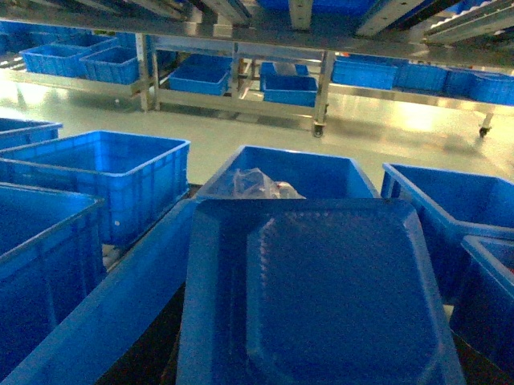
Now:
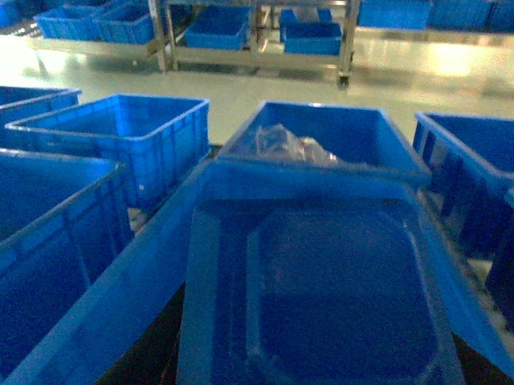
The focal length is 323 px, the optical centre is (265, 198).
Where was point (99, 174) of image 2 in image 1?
[76, 208]
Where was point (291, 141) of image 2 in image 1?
[268, 184]
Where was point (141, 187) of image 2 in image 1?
[117, 223]
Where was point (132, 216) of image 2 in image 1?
[105, 252]
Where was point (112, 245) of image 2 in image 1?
[83, 281]
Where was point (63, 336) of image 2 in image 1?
[31, 370]
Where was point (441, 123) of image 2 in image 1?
[405, 174]
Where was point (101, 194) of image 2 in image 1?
[77, 228]
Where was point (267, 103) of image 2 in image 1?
[246, 148]
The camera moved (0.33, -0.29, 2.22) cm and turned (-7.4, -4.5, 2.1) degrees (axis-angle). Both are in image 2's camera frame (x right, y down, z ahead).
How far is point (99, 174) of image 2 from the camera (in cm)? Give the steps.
Same point in image 1: (76, 208)
Lens distortion: small
Without the rotation = (76, 208) rotated by (7.4, 4.5, -2.1) degrees = (108, 173)
Shift in x = 108 - 99 = 9 px, too small to triangulate
Depth by eye ≈ 51.6 cm
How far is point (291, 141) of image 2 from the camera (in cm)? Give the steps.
Same point in image 1: (268, 184)
Lens distortion: small
Without the rotation = (268, 184) rotated by (7.4, 4.5, -2.1) degrees = (292, 141)
Shift in x = 292 - 291 = 1 px, too small to triangulate
Depth by eye ≈ 73.2 cm
